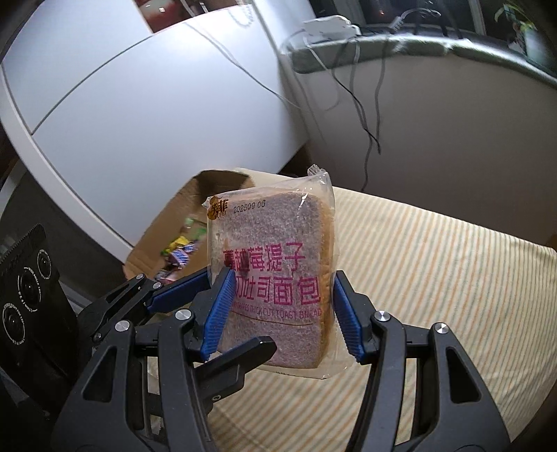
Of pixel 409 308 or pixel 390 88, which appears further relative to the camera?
pixel 390 88

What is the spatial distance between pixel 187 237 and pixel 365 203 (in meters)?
0.326

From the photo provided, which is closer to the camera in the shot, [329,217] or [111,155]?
[329,217]

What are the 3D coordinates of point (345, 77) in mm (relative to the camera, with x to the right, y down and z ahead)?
(168, -364, 441)

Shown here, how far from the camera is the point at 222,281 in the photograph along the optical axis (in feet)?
0.331

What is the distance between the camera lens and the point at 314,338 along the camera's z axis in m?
0.095

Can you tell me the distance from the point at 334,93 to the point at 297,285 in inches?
22.58

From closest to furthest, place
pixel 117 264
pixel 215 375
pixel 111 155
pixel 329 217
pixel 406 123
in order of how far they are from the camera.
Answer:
pixel 215 375
pixel 329 217
pixel 111 155
pixel 117 264
pixel 406 123

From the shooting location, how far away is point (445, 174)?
44.3cm

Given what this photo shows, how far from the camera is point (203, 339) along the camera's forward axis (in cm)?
6.5

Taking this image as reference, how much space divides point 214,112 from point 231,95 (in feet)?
0.216

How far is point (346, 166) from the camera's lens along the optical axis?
2.259 ft

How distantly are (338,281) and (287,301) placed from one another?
0.028 metres

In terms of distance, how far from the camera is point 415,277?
0.202m

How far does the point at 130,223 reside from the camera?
366 mm

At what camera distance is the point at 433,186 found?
19.62 inches

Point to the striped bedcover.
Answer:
[435, 271]

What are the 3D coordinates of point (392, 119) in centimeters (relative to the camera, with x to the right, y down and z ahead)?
(28.6, -25.6, 44.8)
